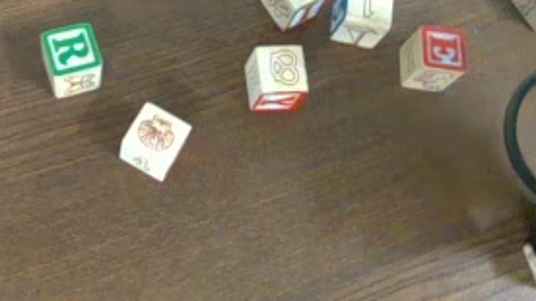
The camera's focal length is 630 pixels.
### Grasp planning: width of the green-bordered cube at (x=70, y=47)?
3.2 cm

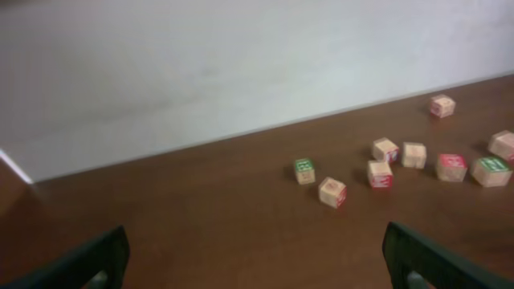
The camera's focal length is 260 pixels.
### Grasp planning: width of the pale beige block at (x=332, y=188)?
4.4 cm

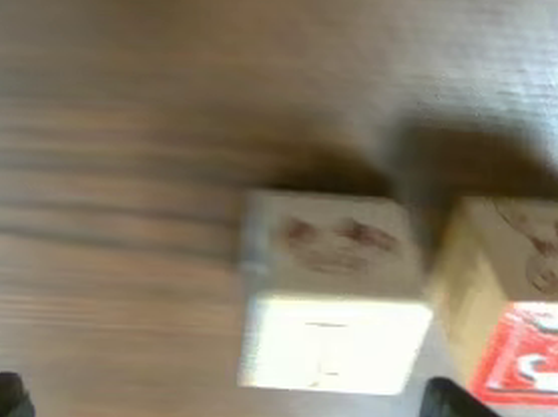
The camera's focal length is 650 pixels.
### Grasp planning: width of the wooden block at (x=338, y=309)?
3.3 cm

